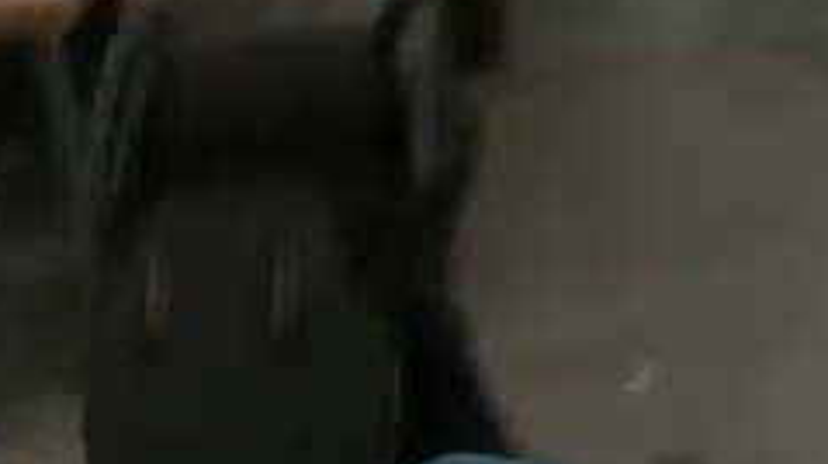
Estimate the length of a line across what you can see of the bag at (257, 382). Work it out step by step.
Actual span ≈ 5.6 cm
Edge pixels: (91, 382), (396, 382)
Apparent span = 396 - 91 = 305 px
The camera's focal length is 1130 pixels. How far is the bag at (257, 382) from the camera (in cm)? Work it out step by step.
Distance from the camera = focal length * actual span / apparent span = 1130 * 5.6 / 305 = 20.7 cm
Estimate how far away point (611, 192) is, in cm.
358.5
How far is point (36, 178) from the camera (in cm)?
347.0
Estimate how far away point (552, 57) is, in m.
5.026
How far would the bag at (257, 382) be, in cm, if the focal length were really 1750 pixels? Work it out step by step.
Distance from the camera = focal length * actual span / apparent span = 1750 * 5.6 / 305 = 32.1 cm
